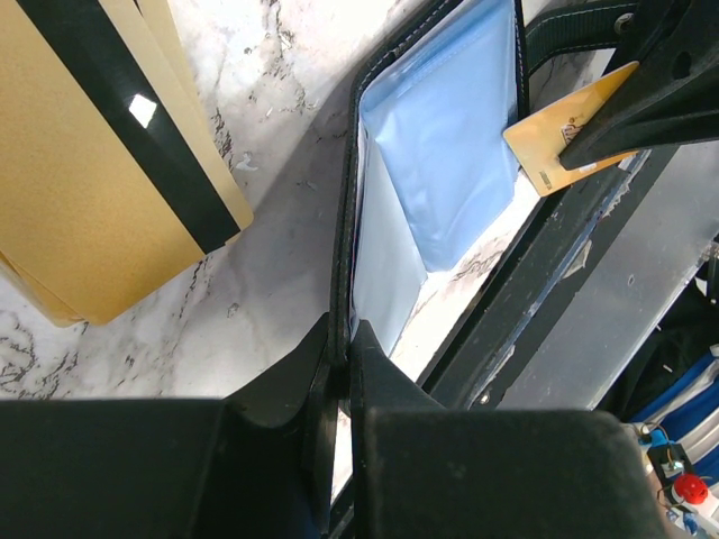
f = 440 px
Point column 67, row 364 sits 126mm from the camera.
Point column 239, row 371 sits 171mm from the camera.
Point column 435, row 33 sits 139mm from the camera.
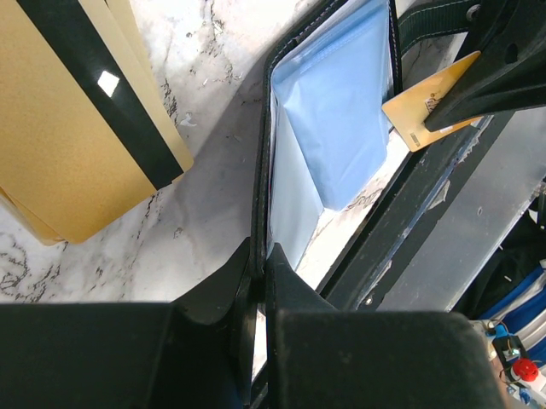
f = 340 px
Point column 415, row 56 sits 200mm from the camera.
Point column 51, row 239 sits 115mm from the camera.
Point column 207, row 124 sits 136mm from the camera.
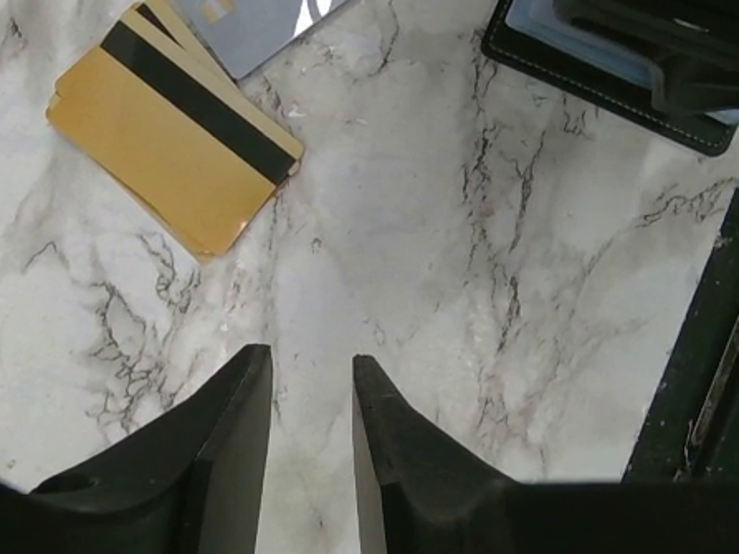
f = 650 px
Point column 549, row 93 sits 256mm from the camera.
Point column 673, row 298 sits 265mm from the camera.
Point column 200, row 437 sits 91mm from the camera.
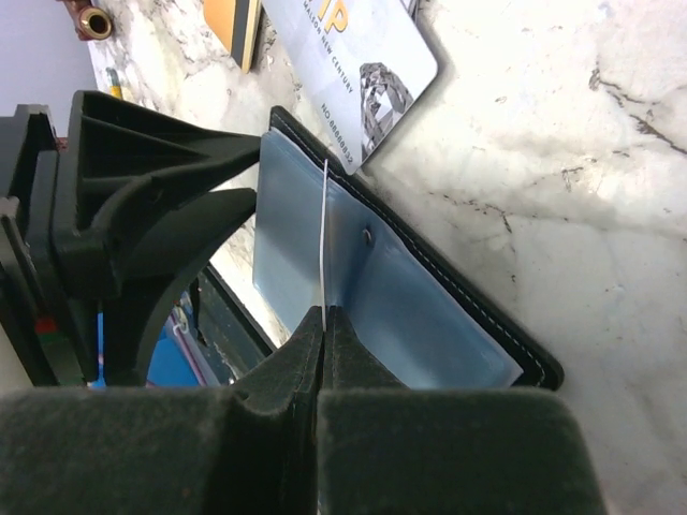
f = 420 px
Point column 564, row 362 sits 109mm from the camera.
Point column 463, row 56 sits 108mm from the camera.
Point column 172, row 142 sits 186mm from the camera.
